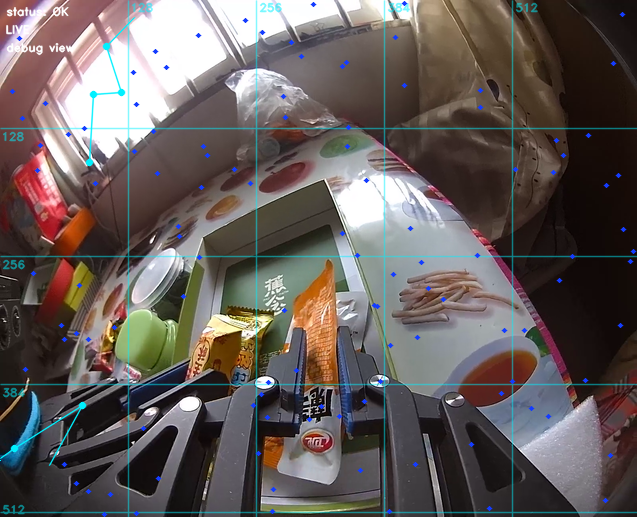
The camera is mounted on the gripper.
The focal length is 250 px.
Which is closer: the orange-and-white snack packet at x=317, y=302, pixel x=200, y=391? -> pixel x=200, y=391
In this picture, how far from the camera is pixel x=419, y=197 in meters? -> 0.21
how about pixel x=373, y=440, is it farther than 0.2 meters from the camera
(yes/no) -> no
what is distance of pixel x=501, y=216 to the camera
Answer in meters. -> 0.37
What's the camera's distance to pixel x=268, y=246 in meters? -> 0.25
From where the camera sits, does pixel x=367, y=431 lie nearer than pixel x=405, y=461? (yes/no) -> no
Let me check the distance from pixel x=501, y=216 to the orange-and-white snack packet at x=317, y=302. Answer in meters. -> 0.44
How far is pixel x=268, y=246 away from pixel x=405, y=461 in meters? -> 0.23
